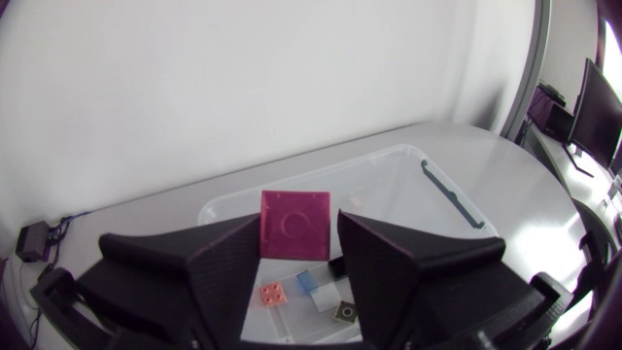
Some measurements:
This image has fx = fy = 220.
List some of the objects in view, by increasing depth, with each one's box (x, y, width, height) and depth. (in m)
pink toy brick: [259, 282, 29, 25]; 0.272 m
clear plastic bin: [198, 145, 300, 198]; 0.299 m

